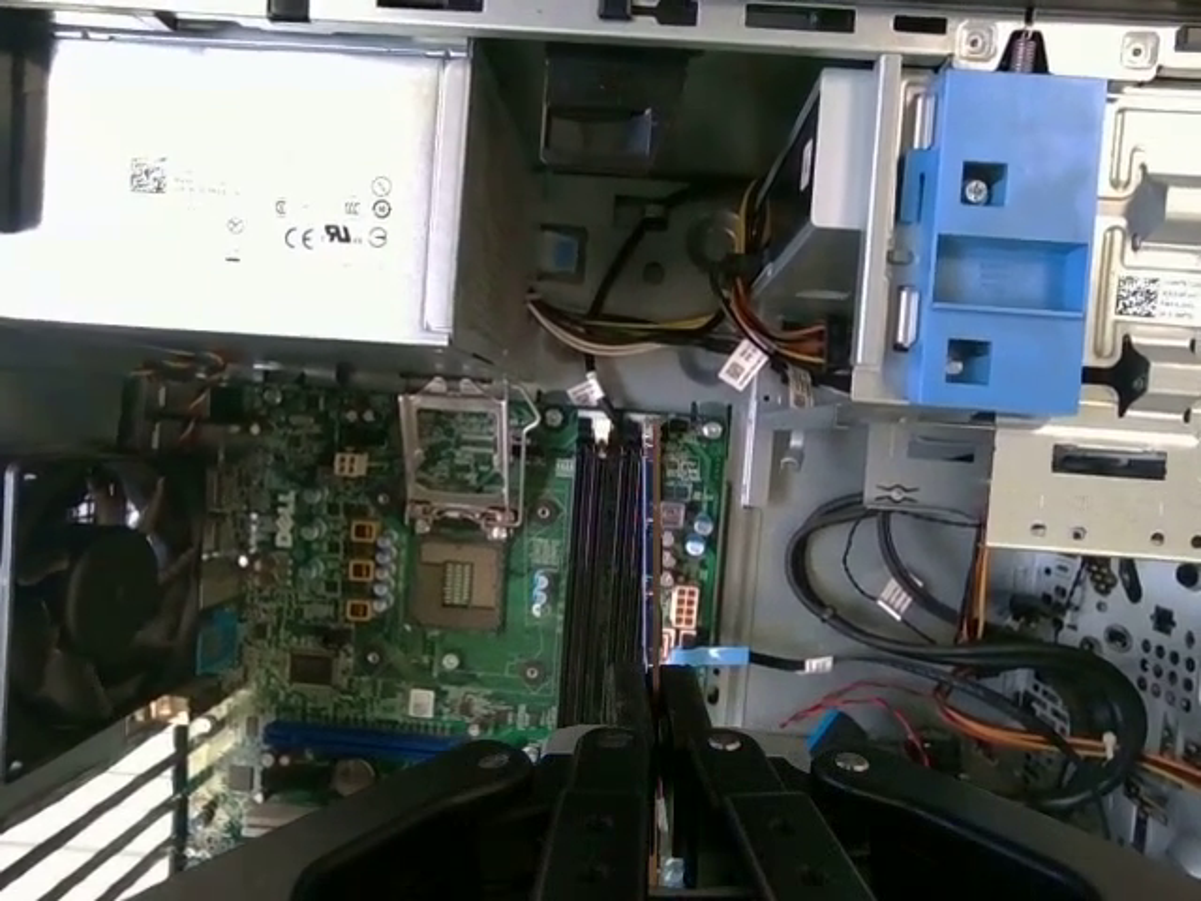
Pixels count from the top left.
How much is the width of the blue drive bracket at [995, 233]? Reply in plain English.

1.8 in or so.

From this vantage point, how far off is the blue drive bracket at [995, 233]? Reply in plain English.

Estimated at 7.0 in.

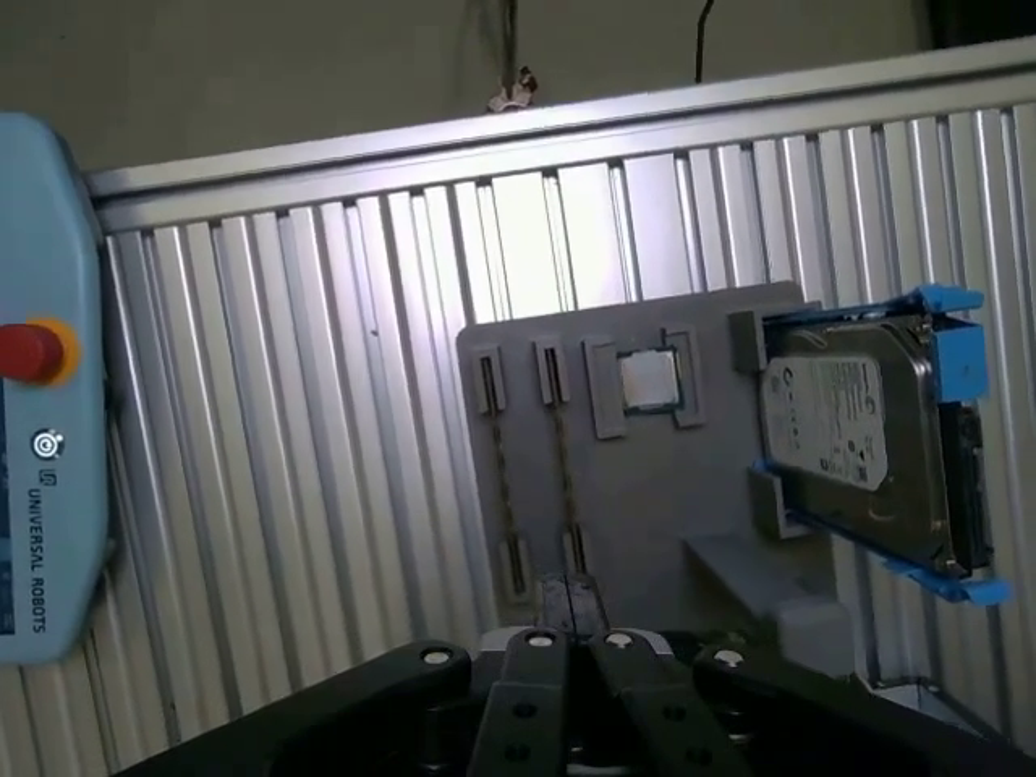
From this vantage point, how far off is the ram at [564, 470]? Reply in plain English.

Estimated at 14.8 in.

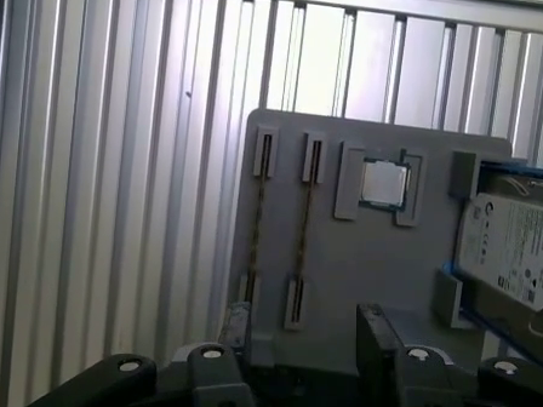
From this vantage point, how far off is the ram at [304, 227]? Reply in plain English.

Estimated at 14.2 in.

